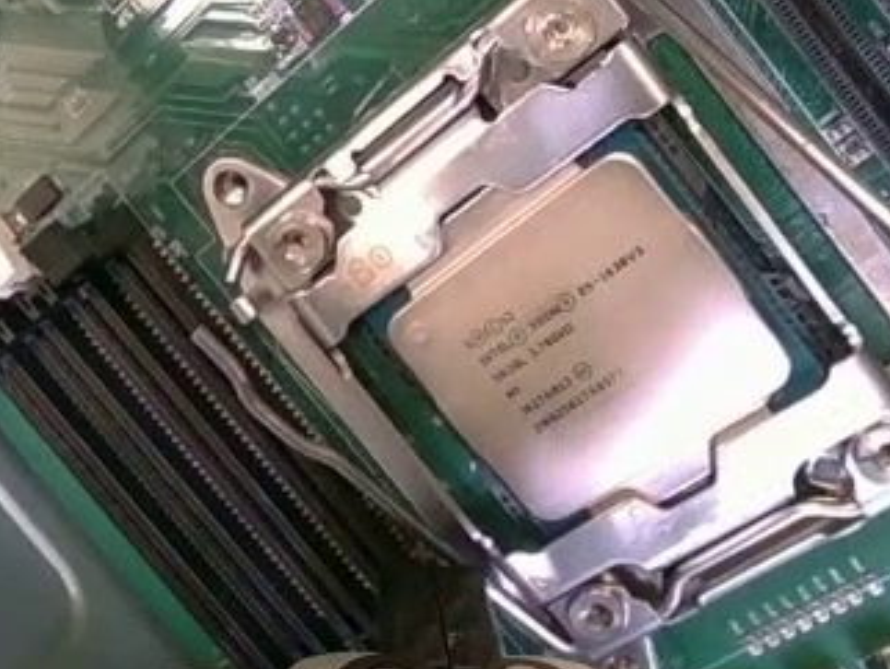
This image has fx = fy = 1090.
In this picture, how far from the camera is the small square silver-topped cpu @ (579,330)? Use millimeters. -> 147
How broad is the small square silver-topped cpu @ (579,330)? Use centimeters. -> 4.3
